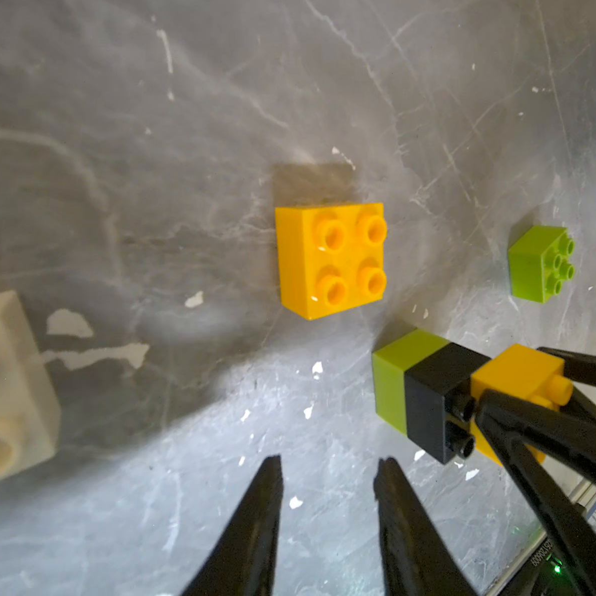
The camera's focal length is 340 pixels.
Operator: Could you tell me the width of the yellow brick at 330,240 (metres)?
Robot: about 0.035 m
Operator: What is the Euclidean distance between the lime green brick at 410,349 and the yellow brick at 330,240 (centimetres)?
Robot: about 7.1 cm
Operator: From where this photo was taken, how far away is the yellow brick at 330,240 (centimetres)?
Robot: about 10.0 cm
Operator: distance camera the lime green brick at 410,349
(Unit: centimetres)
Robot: about 14.7 cm
